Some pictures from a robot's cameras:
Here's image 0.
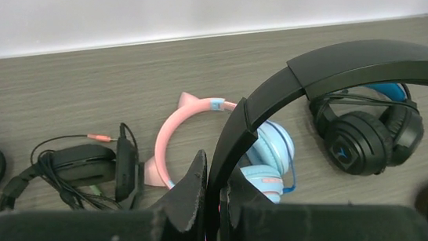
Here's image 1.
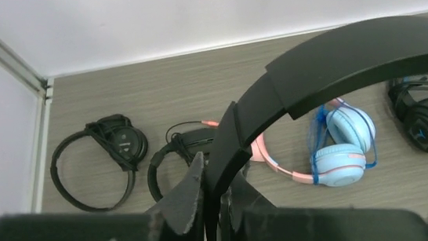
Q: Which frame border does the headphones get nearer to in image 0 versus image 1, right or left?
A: Right.
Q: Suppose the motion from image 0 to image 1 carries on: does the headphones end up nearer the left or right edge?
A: Left.
